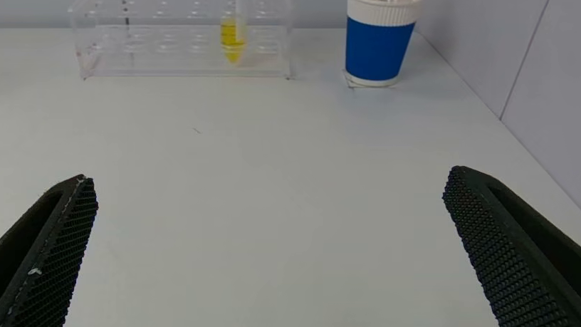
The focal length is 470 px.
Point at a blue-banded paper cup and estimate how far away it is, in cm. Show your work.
Position in the image: (381, 21)
Endpoints: (382, 86), (385, 1)
Apparent size = √((385 − 382)² + (86 − 1)²) = 85 px
True size ≈ 8.9 cm
Distance from the camera = focal length × true size / apparent size = 470 × 8.9 / 85 = 49.2 cm
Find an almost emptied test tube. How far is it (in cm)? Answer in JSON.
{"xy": [239, 40], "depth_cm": 50.2}
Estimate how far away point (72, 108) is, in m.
0.464
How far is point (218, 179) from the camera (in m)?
0.370
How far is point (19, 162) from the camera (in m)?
0.390
